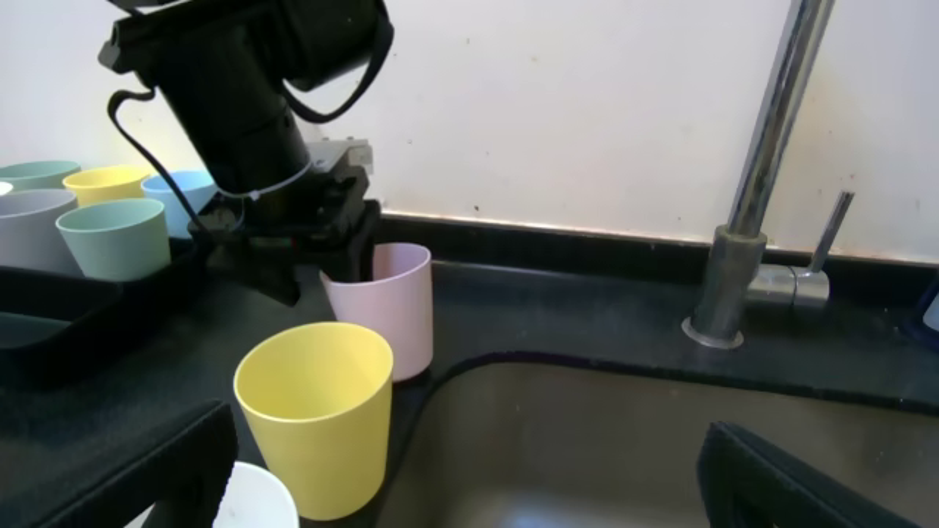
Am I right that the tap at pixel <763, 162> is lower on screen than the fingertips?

No

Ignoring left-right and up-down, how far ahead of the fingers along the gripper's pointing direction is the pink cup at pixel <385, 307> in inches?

7.3

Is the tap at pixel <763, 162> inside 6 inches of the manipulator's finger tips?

No

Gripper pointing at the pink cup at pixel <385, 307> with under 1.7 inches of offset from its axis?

No

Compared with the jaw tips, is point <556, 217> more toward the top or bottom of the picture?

Top

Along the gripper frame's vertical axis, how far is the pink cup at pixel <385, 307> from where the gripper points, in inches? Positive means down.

3.7

